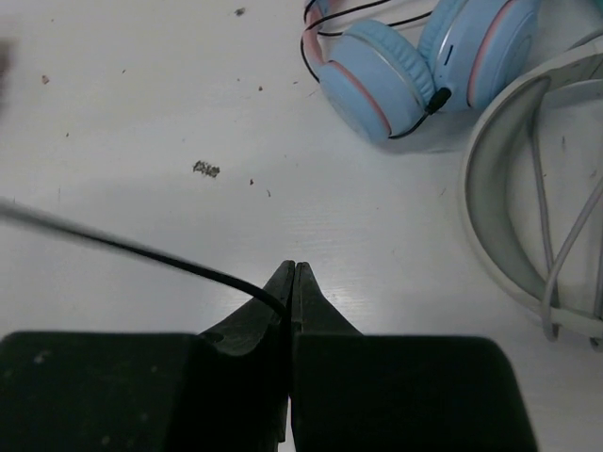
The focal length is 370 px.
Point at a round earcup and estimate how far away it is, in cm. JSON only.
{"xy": [375, 77], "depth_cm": 22.8}
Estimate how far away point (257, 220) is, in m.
0.310
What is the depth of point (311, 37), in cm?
29.3
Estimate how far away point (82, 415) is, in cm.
2.9
